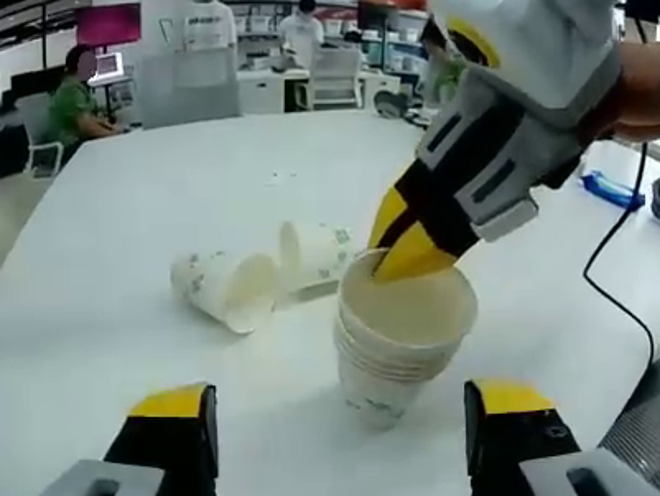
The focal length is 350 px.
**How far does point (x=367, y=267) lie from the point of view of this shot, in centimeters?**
20.5 cm.

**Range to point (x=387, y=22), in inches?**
144.6 in.

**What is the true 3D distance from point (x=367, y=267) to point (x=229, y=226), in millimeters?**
309 mm.

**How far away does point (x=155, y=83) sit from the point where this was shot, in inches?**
53.2 in.

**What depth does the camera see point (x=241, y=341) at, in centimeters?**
29.4 cm.

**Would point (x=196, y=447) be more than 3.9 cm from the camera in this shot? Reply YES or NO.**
YES.

